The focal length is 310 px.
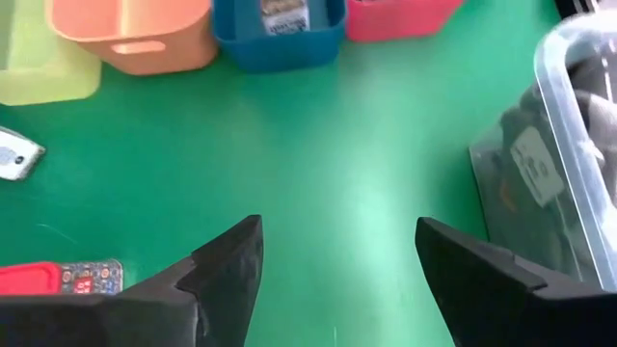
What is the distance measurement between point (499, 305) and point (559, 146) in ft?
0.502

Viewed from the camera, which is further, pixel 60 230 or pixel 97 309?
pixel 60 230

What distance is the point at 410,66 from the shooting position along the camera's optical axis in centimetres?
34.9

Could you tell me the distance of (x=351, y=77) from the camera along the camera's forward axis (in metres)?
0.347

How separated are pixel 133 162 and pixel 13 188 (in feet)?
0.415

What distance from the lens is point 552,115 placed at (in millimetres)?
178

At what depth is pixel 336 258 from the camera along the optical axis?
0.988ft

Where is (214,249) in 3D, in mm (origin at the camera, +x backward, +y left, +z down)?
(-78, 24, 18)

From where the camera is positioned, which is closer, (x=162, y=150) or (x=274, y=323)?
(x=274, y=323)

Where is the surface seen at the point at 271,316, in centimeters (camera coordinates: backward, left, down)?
(-29.0, 3.7, 13.1)

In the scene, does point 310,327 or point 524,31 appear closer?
point 310,327

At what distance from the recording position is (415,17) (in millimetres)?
321

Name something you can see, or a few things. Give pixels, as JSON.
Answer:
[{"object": "red tray", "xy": [395, 14]}]

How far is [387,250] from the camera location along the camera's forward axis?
30.3 cm

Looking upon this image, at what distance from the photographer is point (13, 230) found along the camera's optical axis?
31.3 cm

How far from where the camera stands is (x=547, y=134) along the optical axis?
204 mm

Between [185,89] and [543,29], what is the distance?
0.415 metres

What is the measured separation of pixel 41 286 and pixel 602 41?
0.397 m
